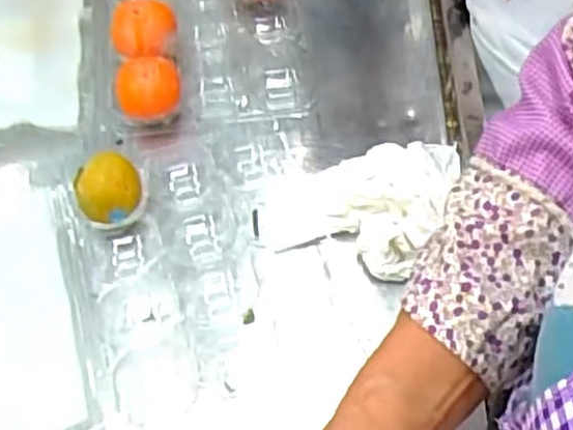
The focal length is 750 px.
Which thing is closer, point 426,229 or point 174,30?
point 426,229

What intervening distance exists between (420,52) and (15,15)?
374 mm

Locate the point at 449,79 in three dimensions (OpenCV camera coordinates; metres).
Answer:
(0.138, -0.115, 0.634)

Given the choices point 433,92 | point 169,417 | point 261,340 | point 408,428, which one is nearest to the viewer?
point 408,428

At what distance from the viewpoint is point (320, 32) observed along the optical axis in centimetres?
69.3

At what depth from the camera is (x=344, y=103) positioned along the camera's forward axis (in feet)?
2.094

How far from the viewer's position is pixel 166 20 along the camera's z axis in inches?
26.05

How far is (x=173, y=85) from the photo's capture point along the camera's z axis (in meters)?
0.610

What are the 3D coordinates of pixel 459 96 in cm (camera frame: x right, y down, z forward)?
(14.1, -9.6, 60.9)

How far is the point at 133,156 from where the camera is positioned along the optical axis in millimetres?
617

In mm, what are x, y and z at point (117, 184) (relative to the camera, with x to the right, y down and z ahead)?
(-123, -22, 543)

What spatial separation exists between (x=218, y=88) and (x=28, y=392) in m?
0.306

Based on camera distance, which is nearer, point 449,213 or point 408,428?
point 408,428

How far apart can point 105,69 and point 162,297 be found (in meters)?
0.234

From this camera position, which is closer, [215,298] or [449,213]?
[449,213]

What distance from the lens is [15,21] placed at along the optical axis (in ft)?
2.277

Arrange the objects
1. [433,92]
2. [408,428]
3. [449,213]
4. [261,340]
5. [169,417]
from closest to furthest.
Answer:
[408,428] < [449,213] < [169,417] < [261,340] < [433,92]

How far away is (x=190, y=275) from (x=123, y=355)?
0.258 ft

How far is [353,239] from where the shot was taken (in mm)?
554

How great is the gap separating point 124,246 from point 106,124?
115 millimetres

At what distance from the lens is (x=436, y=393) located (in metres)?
0.333

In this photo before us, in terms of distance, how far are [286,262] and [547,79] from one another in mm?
244

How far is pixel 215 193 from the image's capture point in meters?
0.562
